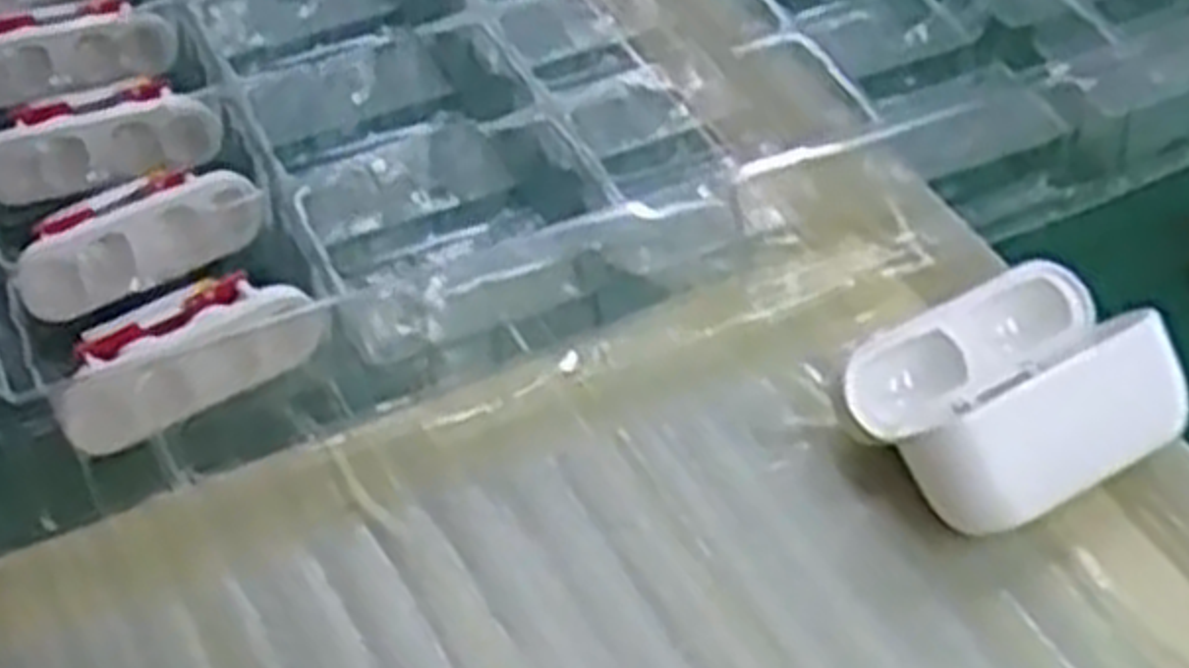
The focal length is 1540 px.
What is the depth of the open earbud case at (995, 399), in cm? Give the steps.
Opposite edges: (878, 444), (1151, 310)
Actual size ≈ 6.6 cm
Apparent size = √((1151 − 878)² + (444 − 310)²) = 304 px
Depth = focal length × actual size ÷ apparent size = 1540 × 6.6 ÷ 304 = 33.4 cm
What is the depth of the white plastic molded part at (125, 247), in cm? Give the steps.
Opposite edges: (14, 288), (261, 190)
Actual size ≈ 6.6 cm
Apparent size = √((261 − 14)² + (288 − 190)²) = 266 px
Depth = focal length × actual size ÷ apparent size = 1540 × 6.6 ÷ 266 = 38.2 cm
